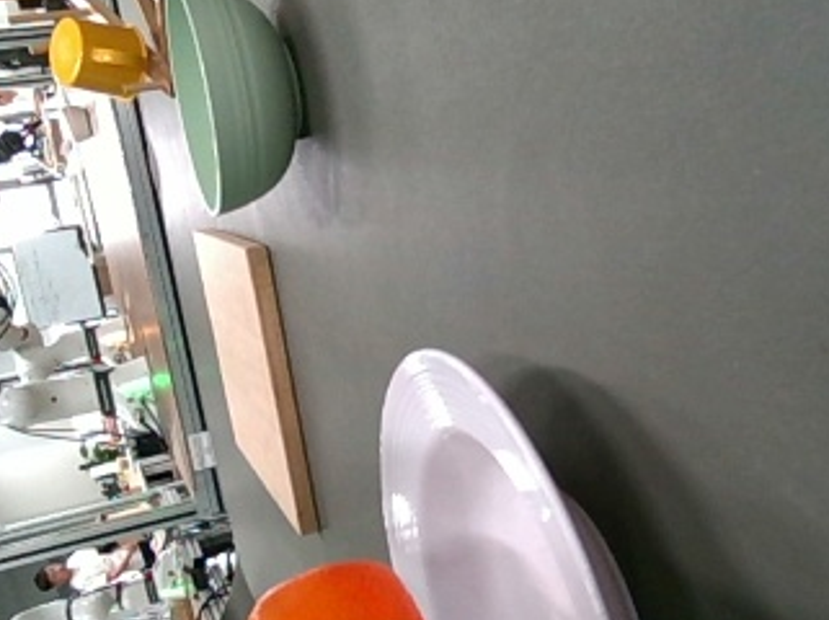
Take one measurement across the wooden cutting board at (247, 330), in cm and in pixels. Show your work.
True span ≈ 24.6 cm
Edge pixels: (229, 233), (280, 508)
Span in pixels = √((280 - 229)² + (508 - 233)²) = 280 px
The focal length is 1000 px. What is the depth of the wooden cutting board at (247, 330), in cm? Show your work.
Depth = focal length × true span / span in pixels = 1000 × 24.6 / 280 = 87.9 cm
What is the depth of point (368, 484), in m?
0.622
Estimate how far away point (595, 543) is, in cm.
30.9
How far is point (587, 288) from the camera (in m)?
0.300
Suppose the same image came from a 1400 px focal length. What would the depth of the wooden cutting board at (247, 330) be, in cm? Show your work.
Depth = focal length × true span / span in pixels = 1400 × 24.6 / 280 = 123.0 cm
